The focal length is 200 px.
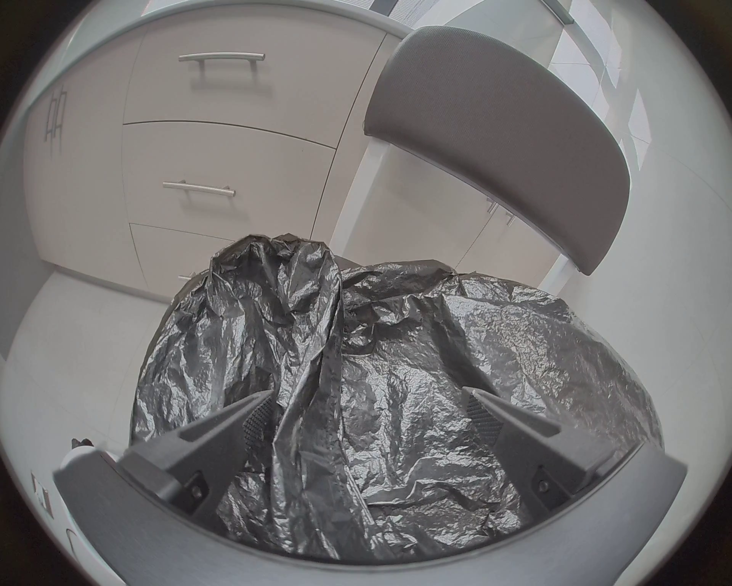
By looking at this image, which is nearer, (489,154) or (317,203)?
(489,154)

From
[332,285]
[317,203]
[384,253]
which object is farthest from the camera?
[384,253]

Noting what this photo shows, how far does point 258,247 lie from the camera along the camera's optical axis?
12.7 cm

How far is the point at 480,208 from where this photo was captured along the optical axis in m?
0.391

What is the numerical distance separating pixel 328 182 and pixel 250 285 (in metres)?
0.274

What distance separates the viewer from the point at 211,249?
0.357 meters

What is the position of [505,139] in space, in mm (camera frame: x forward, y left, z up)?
(154, -153, 170)

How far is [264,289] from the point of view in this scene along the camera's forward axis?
0.408 ft

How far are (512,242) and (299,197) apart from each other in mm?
549

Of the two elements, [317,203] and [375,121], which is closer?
[375,121]

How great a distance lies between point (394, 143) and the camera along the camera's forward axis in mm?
196

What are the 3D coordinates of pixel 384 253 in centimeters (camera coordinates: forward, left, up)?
(44.4, -4.0, 9.1)

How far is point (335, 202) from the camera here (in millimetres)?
346

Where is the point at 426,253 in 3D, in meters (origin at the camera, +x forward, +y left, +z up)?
(0.461, -0.146, 0.096)

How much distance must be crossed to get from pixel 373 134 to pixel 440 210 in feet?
0.807

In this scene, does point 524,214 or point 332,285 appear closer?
point 332,285

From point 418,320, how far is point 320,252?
86 mm

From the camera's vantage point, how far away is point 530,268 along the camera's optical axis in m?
0.541

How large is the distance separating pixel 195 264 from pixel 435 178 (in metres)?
0.559

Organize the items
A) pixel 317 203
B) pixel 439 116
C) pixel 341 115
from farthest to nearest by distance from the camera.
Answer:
pixel 317 203, pixel 341 115, pixel 439 116

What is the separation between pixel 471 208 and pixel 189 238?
2.049 ft

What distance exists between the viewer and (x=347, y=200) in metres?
0.247

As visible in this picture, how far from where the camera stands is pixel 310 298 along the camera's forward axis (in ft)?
0.415
